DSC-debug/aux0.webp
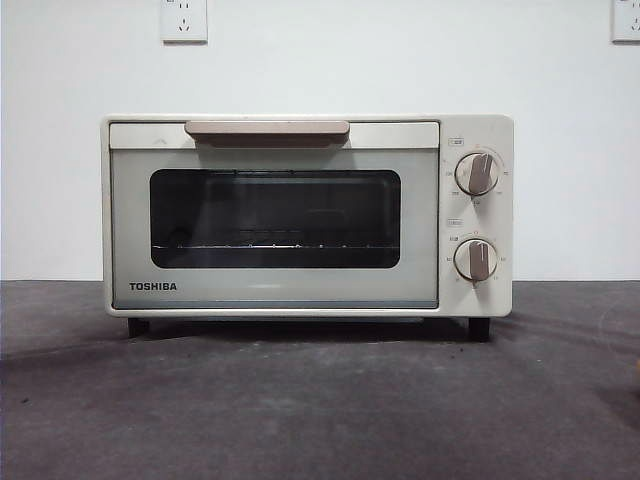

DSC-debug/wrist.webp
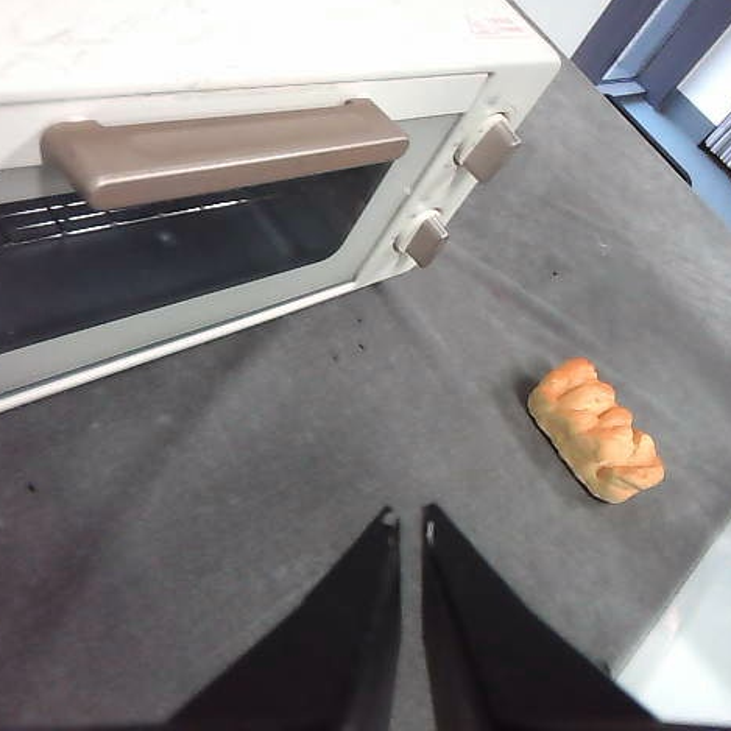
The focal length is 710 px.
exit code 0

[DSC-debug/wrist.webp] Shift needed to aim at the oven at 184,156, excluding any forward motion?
left: 7.0 cm, then up: 5.3 cm
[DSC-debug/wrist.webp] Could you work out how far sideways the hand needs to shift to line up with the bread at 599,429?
right: 12.6 cm
